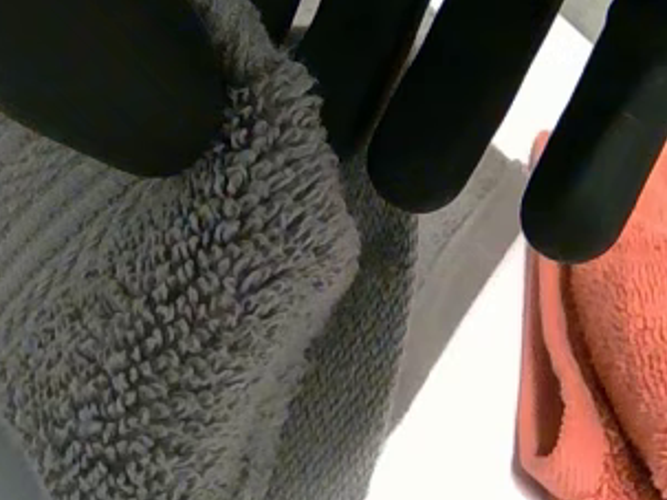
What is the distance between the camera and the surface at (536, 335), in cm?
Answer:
28.5 centimeters
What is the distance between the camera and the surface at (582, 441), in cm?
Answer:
22.9 centimeters
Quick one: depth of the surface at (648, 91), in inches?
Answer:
4.8 inches
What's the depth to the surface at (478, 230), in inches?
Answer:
12.6 inches
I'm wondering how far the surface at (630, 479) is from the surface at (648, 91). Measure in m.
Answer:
0.138 meters
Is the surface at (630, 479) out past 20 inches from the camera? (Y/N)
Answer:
N
